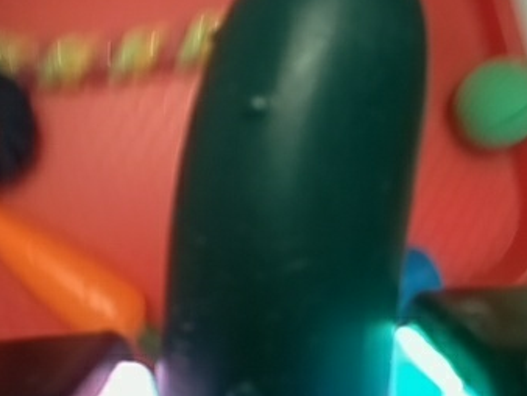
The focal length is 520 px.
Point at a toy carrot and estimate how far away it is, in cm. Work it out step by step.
Pixel: (86, 295)
Edges: (32, 292), (64, 244)
Apparent span = √((64 − 32)² + (292 − 244)²) = 58 px
Physical span ≈ 2.5 cm
Distance from the camera = focal length × physical span ÷ apparent span = 520 × 2.5 ÷ 58 = 22.4 cm
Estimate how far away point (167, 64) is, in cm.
24.0
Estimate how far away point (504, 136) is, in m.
0.247
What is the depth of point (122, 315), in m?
0.215
